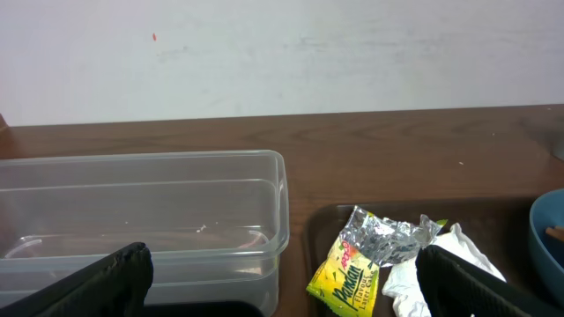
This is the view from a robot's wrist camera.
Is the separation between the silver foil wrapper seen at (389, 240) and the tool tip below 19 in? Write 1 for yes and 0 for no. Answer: 1
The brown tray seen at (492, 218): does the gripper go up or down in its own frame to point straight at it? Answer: down
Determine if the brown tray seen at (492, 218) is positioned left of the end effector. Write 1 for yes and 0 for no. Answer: 0
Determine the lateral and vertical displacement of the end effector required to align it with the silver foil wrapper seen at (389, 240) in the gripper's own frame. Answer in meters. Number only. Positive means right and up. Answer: 0.107, -0.129
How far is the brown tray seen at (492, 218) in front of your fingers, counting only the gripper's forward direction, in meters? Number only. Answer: 0.194
